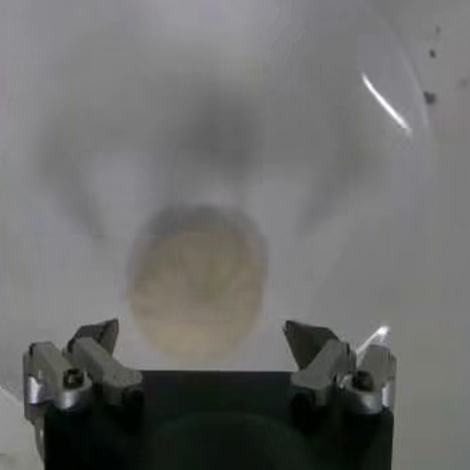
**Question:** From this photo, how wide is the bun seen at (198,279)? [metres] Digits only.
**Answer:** 0.088

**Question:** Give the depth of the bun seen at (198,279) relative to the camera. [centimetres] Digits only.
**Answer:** 28.3

